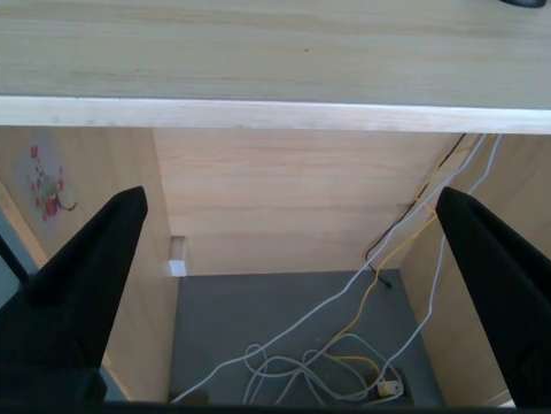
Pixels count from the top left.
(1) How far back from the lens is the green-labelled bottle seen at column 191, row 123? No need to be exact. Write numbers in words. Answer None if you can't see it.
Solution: None
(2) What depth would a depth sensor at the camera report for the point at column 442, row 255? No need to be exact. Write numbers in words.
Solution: one hundred three centimetres
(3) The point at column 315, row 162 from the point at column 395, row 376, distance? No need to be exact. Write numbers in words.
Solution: sixty-five centimetres
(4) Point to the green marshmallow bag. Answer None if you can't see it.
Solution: None
